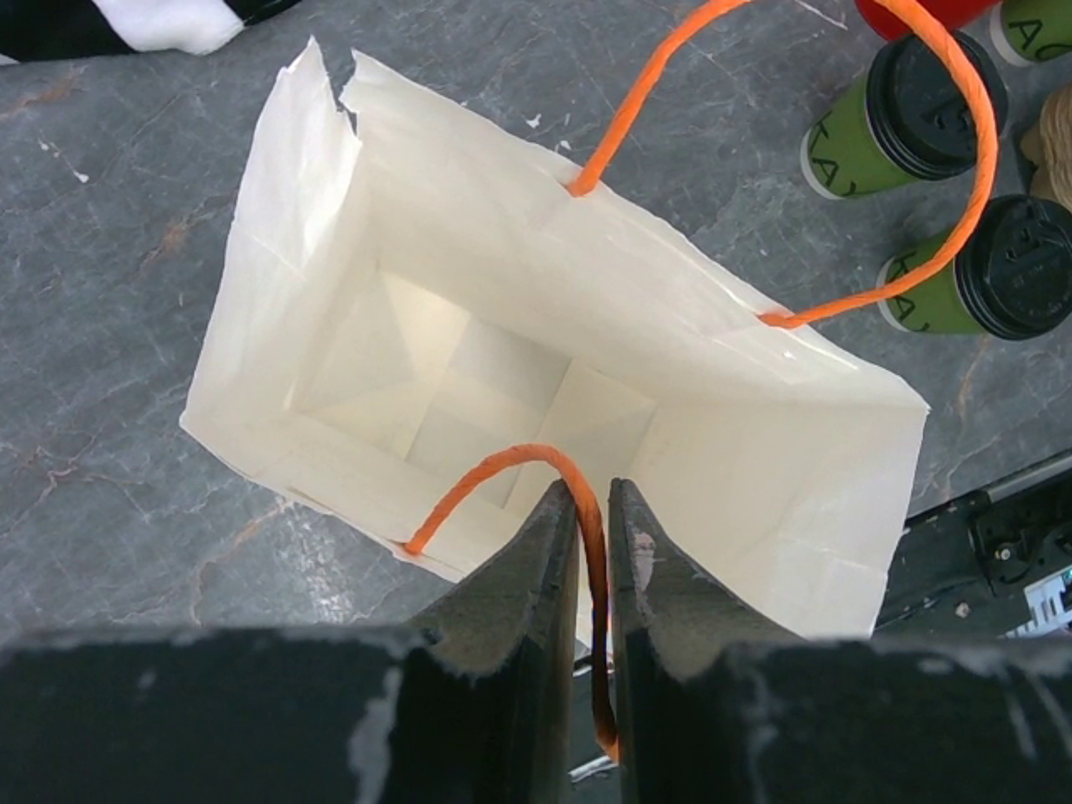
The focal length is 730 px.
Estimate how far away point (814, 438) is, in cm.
28.0
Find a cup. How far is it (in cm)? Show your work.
Position in the image: (893, 138)
Edge pixels: (872, 66), (895, 186)
Apparent size = √((895 - 872)² + (186 - 66)²) = 122 px
Real size ≈ 7.4 cm
Distance from the camera = focal length × real size / apparent size = 730 × 7.4 / 122 = 44.3 cm
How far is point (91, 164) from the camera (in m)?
0.41
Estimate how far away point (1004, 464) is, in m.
0.58
